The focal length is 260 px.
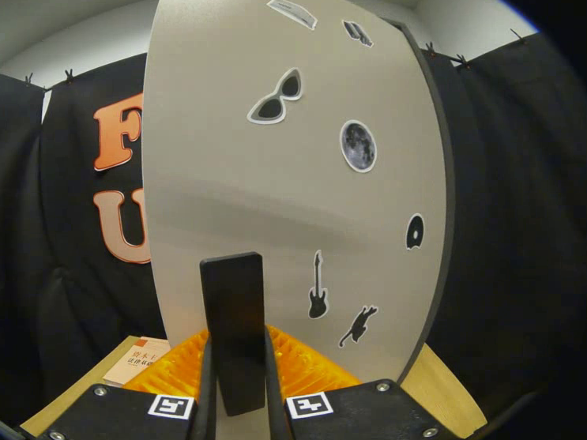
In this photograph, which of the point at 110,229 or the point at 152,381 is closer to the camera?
the point at 152,381

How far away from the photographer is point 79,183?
2.270ft

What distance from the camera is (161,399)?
6.2 centimetres

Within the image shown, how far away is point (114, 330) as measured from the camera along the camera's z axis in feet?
2.478

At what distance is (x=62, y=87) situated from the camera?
0.625 m

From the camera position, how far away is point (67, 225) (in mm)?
691

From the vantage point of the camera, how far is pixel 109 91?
0.668 meters

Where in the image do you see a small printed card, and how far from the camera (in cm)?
(138,362), 46.3 cm

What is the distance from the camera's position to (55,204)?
0.670 meters

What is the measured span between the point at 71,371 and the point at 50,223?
74.8cm

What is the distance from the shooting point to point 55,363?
0.537m

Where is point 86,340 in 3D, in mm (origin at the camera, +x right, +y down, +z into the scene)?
(-822, 590, 704)

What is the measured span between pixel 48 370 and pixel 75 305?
1.287ft

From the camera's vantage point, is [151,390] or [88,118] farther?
[88,118]

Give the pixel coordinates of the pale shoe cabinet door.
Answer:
[280, 188]

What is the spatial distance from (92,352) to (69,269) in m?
0.444

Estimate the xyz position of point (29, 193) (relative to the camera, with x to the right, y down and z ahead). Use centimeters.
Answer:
(-97.9, -12.6, 59.0)

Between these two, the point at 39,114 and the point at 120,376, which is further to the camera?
the point at 39,114

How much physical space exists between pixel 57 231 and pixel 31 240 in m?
0.125
